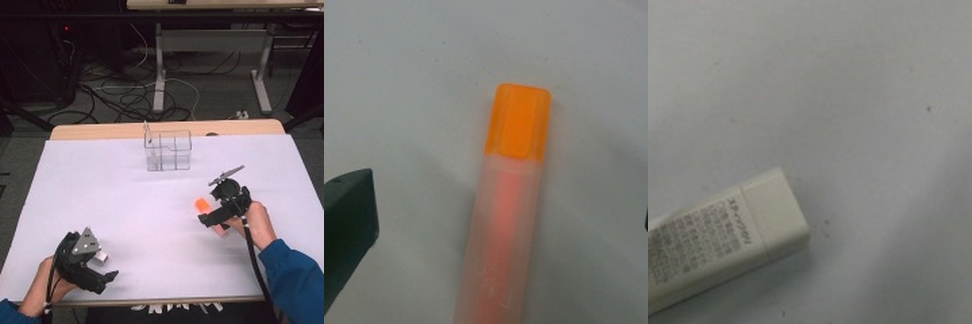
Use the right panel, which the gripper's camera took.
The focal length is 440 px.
Operator: Estimate the real-world distance between the small white tube seen at (693, 258) and the spot at pixel (695, 158).
a) 2.2 cm b) 1.3 cm c) 4.0 cm
Robot: c)
Operator: If I'm looking through this camera, how far away is the spot at pixel (729, 111)?
a) 14.1 cm b) 29.7 cm
Robot: a)
Operator: Is it the spot at pixel (892, 140) or the small white tube seen at (693, 258) that's closer to the camera?
a) the small white tube seen at (693, 258) b) the spot at pixel (892, 140)
Robot: a)
